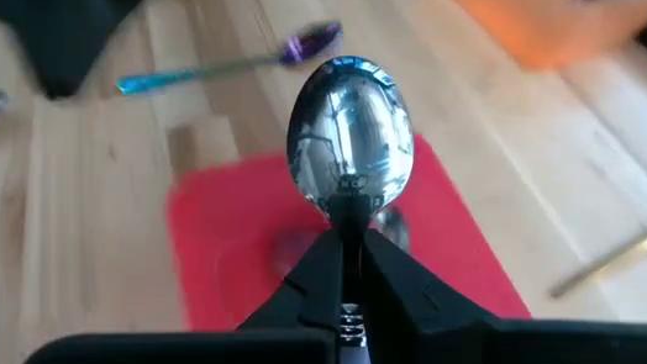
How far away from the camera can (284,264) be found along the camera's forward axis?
226 mm

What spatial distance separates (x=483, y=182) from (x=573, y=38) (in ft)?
0.477

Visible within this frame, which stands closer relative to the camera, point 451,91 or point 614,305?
point 614,305

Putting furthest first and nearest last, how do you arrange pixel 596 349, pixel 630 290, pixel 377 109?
pixel 630 290, pixel 377 109, pixel 596 349

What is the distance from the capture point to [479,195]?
0.870 ft

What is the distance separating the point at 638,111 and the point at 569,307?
189 mm

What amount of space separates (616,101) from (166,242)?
1.155ft

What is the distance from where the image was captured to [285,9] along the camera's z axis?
364mm

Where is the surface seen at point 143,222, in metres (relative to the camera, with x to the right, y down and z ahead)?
(-0.108, 0.025, 0.238)

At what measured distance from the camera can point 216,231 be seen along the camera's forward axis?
218mm

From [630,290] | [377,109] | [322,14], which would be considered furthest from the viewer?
[322,14]

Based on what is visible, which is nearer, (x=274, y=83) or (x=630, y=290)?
(x=630, y=290)

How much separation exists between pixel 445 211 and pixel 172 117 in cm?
19.8

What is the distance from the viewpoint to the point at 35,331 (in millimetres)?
200

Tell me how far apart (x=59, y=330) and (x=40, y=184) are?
98 millimetres

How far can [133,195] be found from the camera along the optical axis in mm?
248

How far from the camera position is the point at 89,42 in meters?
0.117

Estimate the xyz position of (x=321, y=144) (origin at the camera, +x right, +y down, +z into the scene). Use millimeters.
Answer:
(-1, -10, 105)

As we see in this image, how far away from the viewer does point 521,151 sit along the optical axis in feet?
0.948

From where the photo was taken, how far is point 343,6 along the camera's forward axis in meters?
0.371

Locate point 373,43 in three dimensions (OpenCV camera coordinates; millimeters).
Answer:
(43, -119, 344)

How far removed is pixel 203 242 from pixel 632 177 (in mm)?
289

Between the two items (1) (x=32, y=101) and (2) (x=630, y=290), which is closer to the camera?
(2) (x=630, y=290)
